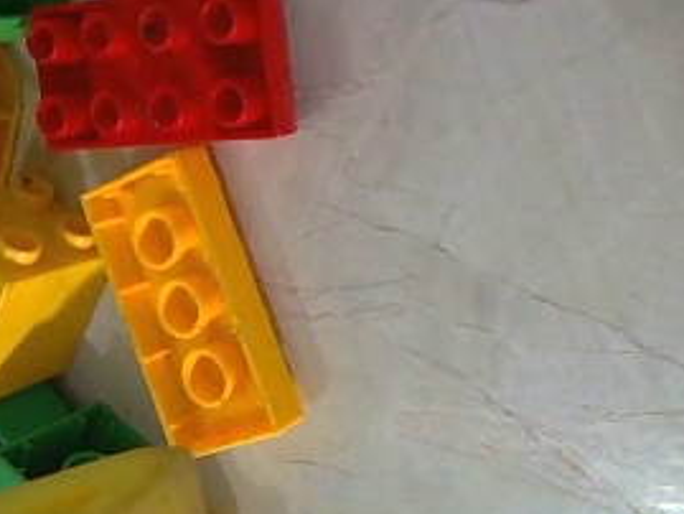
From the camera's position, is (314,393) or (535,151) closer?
(535,151)

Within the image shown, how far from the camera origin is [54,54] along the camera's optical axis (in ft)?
0.719

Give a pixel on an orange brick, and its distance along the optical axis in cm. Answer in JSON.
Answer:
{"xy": [194, 306], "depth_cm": 23.5}

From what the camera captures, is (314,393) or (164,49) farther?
(314,393)

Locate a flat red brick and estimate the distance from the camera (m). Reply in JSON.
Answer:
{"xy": [161, 59], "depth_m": 0.208}

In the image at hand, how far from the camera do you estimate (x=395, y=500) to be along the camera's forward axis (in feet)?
0.737

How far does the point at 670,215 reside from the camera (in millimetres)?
176

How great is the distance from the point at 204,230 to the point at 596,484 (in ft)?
0.315

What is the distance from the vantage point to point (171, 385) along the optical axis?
239 mm

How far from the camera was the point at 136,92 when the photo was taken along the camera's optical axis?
0.700ft

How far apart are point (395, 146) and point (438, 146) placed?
0.010 m

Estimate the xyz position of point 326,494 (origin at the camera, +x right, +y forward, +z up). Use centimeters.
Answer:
(-0.2, 23.5, -5.2)

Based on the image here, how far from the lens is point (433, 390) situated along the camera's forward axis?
0.213 metres

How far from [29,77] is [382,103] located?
0.326 ft

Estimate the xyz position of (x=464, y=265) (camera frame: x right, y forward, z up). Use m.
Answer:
(0.025, 0.202, -0.002)

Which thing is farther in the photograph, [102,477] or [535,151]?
[535,151]

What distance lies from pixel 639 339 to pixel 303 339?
0.253 ft

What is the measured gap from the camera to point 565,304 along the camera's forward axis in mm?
192

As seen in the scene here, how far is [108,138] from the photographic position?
0.724ft
